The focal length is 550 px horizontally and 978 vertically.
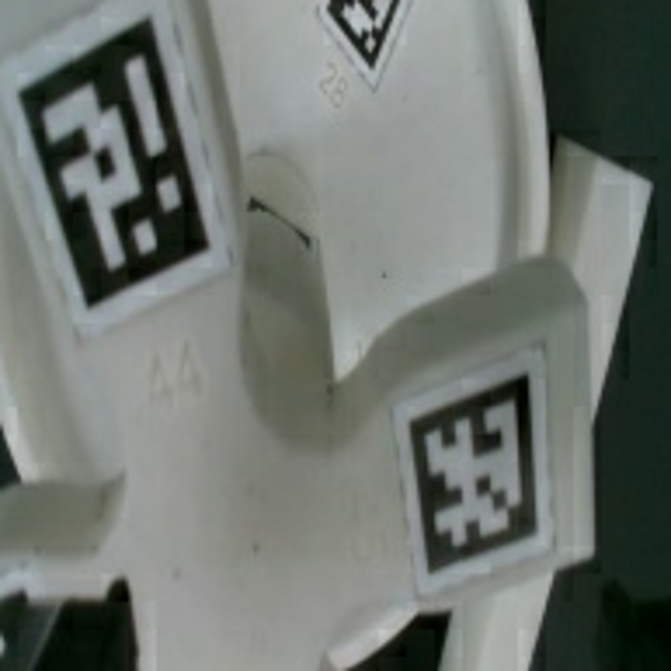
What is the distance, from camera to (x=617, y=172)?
0.184 metres

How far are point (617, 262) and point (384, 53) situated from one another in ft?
0.296

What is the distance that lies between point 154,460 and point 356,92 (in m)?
0.130

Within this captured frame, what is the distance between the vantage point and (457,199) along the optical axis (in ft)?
0.686

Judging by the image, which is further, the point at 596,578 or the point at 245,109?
the point at 596,578

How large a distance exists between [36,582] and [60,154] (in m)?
0.049

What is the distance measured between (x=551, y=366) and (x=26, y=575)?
0.095m

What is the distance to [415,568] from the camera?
10.2cm

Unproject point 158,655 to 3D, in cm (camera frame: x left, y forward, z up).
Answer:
(3.4, 10.4, -3.4)

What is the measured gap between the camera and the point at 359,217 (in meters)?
0.209

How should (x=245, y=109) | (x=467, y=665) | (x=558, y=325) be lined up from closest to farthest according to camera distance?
(x=558, y=325) < (x=245, y=109) < (x=467, y=665)

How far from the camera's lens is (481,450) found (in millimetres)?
94

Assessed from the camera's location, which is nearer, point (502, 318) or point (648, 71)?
point (502, 318)

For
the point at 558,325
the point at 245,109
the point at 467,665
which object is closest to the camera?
the point at 558,325

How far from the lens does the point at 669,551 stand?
0.248 meters

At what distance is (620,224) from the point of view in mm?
188

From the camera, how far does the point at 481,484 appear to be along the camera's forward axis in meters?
0.096

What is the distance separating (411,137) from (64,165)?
14.6 cm

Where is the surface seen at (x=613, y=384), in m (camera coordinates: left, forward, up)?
(-0.115, 0.230, -0.011)

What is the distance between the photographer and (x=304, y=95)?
7.84 inches

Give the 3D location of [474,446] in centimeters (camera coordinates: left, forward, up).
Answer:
(-2.4, 9.4, -1.1)

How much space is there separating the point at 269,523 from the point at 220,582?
1.2cm

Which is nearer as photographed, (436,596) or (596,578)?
(436,596)
